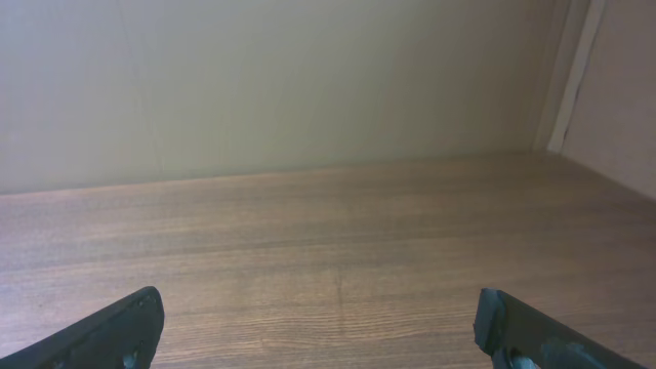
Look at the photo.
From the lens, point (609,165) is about 0.556 m away.
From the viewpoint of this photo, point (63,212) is 0.526 m away.
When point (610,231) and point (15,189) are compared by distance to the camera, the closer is point (610,231).
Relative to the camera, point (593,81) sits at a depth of 0.582 m.
